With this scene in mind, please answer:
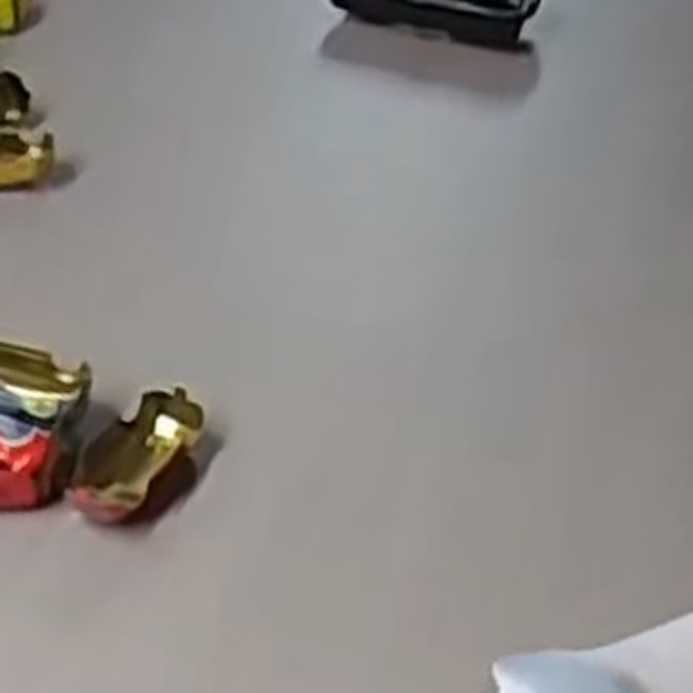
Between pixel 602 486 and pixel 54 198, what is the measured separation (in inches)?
12.05

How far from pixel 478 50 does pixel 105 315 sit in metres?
0.224

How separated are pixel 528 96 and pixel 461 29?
0.154 ft

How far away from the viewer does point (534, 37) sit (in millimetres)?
744

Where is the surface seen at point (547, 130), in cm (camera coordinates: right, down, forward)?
(9.8, -10.5, 74.4)

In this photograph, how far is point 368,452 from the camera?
72.4 cm

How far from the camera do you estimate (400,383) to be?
706mm

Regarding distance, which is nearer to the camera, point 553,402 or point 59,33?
point 553,402

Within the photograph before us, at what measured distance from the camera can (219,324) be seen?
692 millimetres

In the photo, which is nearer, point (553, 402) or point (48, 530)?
point (48, 530)

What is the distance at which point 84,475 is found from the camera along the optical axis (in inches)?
21.04

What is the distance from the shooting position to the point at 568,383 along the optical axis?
719 millimetres

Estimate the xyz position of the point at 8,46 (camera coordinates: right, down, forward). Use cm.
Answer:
(-17.4, -15.3, 76.7)

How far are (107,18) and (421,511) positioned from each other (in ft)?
1.021

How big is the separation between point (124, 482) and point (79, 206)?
7.68 inches

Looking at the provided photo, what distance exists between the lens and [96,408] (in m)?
0.564

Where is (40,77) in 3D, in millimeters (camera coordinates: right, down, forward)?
(-153, -135, 748)

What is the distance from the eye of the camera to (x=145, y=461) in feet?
1.792

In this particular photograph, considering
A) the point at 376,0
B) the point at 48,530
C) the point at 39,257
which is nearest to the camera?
the point at 48,530

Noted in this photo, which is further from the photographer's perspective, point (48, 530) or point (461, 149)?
point (461, 149)

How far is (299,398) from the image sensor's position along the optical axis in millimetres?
707

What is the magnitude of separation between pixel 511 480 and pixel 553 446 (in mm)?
28

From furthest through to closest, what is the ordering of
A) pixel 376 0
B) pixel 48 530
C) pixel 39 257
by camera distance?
1. pixel 376 0
2. pixel 39 257
3. pixel 48 530
